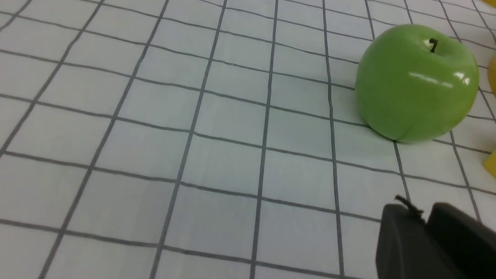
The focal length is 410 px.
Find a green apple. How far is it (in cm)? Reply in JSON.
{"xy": [418, 69], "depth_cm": 25.9}
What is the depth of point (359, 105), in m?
0.302
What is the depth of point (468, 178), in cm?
29.4
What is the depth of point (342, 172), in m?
0.273
